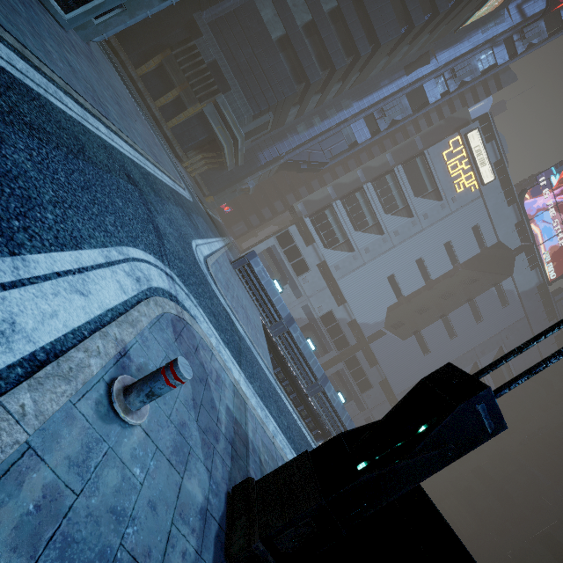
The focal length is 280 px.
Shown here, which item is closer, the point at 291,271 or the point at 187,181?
the point at 187,181

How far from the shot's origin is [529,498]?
4578 cm

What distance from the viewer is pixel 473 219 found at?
166 ft

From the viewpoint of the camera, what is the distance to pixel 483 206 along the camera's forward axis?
5041 cm

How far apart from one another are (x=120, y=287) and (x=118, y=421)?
179 centimetres

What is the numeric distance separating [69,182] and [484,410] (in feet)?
18.5

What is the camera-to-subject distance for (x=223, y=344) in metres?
6.68

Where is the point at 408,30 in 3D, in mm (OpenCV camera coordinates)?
(12961, -25609, 28703)

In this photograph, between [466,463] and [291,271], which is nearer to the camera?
[291,271]

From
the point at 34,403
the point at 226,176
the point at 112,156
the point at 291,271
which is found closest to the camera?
the point at 34,403

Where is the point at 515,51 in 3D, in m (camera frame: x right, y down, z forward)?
(34.80, -34.27, 41.94)

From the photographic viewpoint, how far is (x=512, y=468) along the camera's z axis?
159 ft

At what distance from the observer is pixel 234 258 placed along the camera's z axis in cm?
2781

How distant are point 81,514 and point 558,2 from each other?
69.5m

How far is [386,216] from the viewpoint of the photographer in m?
48.2

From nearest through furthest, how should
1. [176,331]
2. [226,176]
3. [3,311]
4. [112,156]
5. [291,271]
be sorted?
[3,311], [176,331], [112,156], [226,176], [291,271]

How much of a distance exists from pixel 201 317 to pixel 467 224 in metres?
57.7

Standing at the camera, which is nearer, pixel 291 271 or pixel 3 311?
pixel 3 311

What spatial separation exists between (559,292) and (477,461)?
130 ft

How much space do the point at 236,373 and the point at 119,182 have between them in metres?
4.79

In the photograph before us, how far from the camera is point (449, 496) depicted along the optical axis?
2050 inches

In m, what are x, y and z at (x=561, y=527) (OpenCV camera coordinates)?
(40.62, 35.65, 40.81)

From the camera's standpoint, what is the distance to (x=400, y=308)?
63.4 metres
